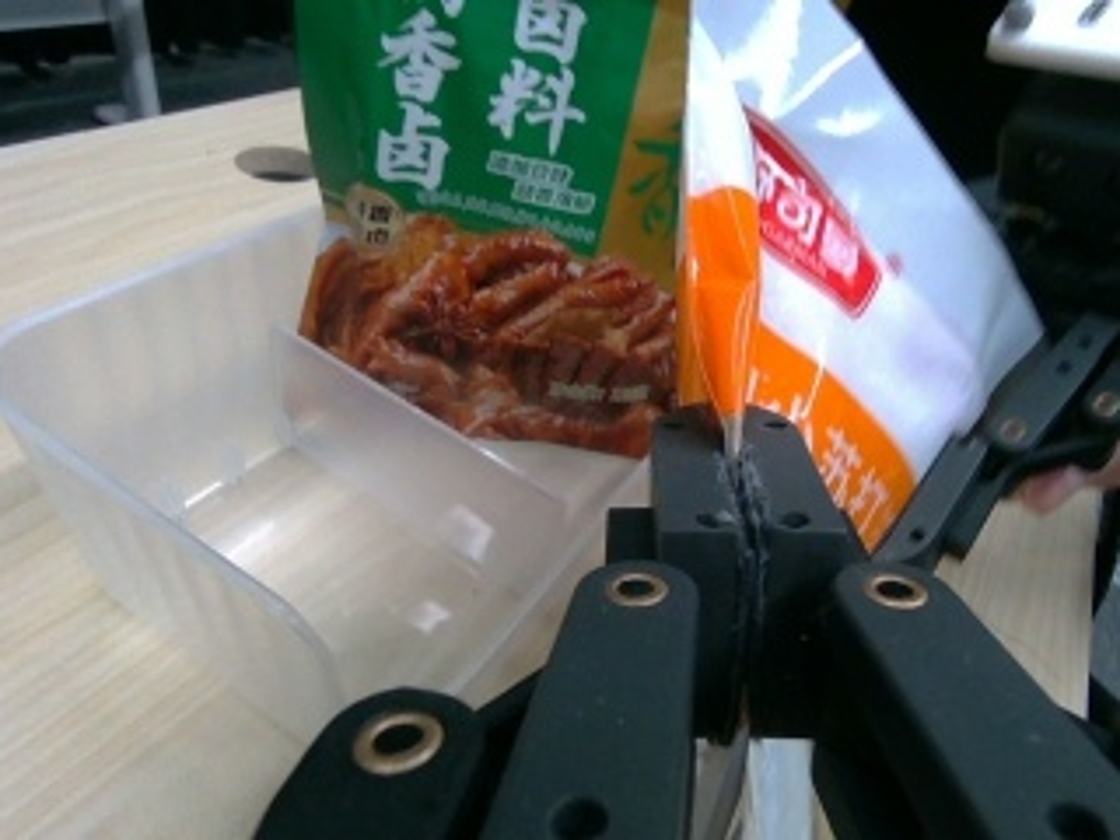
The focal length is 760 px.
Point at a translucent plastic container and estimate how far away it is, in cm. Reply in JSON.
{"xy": [344, 544], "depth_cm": 27.8}
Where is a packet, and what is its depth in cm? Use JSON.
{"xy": [495, 106], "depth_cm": 23.7}
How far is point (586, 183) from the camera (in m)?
0.25
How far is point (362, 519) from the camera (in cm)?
28.7
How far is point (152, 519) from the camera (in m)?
0.17
